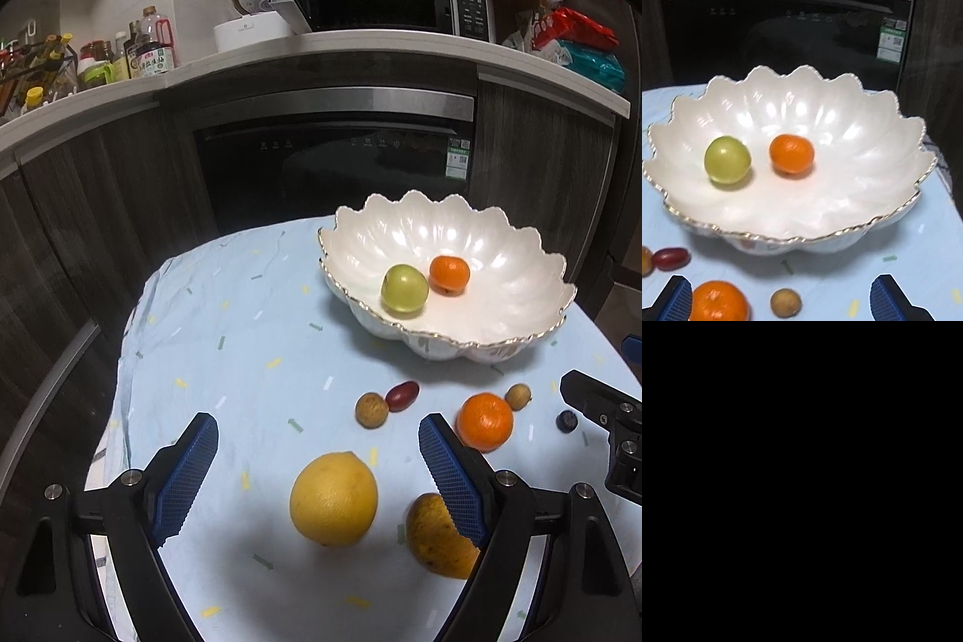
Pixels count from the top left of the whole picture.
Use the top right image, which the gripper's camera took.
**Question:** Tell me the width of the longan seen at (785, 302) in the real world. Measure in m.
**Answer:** 0.02 metres

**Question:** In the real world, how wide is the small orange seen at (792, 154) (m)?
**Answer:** 0.05 metres

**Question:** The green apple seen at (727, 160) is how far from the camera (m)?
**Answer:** 0.27 metres

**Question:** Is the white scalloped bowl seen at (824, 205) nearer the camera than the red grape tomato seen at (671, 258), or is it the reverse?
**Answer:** the red grape tomato

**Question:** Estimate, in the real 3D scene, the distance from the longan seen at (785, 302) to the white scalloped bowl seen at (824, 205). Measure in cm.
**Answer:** 11 centimetres

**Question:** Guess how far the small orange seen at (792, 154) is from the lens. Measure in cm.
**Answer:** 29 centimetres

